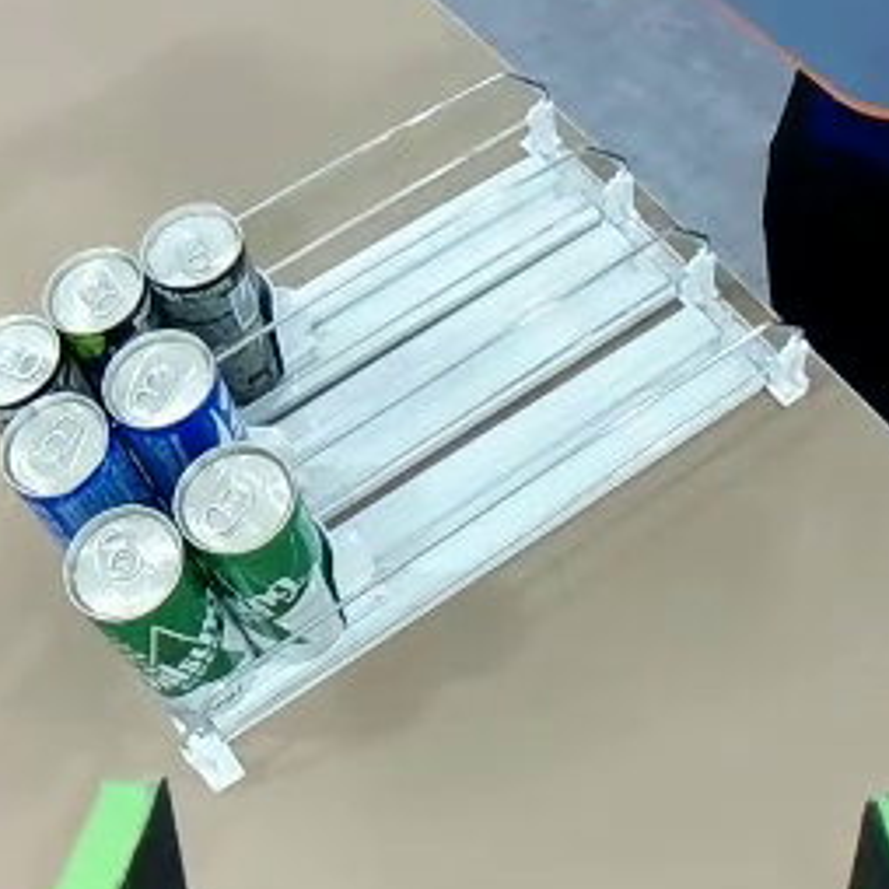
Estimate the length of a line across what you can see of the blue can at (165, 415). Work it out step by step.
Physical size ≈ 5.1 cm
Opposite edges: (123, 437), (226, 385)
Apparent size = √((226 - 123)² + (437 - 385)²) = 115 px
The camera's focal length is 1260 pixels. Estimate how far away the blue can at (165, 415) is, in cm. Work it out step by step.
Distance from the camera = focal length × physical size / apparent size = 1260 × 5.1 / 115 = 55.9 cm
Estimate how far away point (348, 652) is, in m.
0.62
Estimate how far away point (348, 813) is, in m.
0.58
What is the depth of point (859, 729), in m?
0.58
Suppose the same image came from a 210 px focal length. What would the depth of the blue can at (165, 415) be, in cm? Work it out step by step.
Distance from the camera = focal length × physical size / apparent size = 210 × 5.1 / 115 = 9.3 cm
